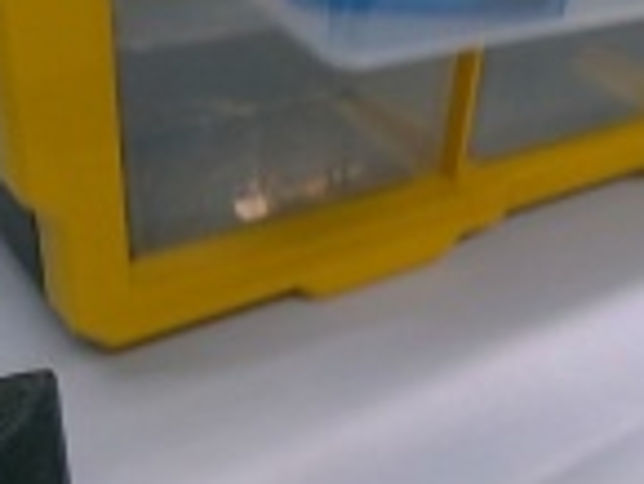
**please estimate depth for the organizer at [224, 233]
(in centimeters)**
29.0 cm

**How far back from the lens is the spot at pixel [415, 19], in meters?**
0.172 m

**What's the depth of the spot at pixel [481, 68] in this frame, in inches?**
12.4 in

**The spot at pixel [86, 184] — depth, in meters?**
0.239 m

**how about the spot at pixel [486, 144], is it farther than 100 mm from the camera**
Yes

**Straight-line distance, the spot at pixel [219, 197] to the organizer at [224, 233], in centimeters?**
1.2 cm

